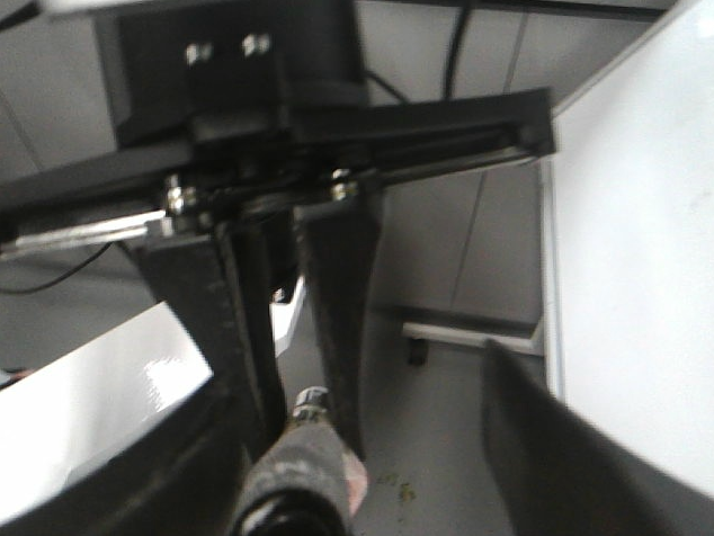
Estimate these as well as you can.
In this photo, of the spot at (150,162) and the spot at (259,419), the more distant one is the spot at (259,419).
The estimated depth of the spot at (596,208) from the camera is five hundred fifty-six millimetres.
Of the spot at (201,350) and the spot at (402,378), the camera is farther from the spot at (402,378).
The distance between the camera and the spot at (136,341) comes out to four hundred seventy-two millimetres.
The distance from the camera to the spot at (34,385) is four hundred eighty-three millimetres.
